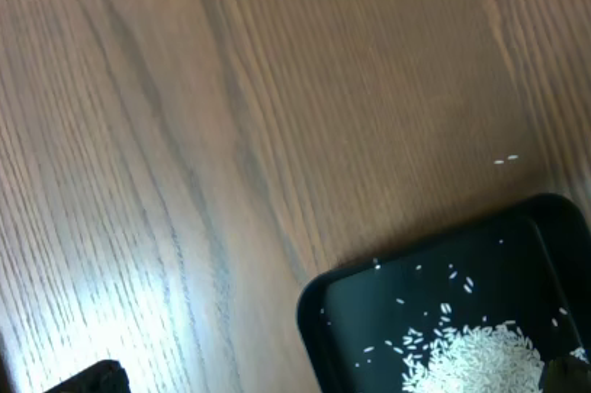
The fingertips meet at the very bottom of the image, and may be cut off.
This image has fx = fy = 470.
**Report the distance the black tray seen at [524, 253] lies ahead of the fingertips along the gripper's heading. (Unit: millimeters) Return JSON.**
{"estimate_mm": 208}

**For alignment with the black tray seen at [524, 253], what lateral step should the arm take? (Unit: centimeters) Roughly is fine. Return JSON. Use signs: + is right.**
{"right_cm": 13}

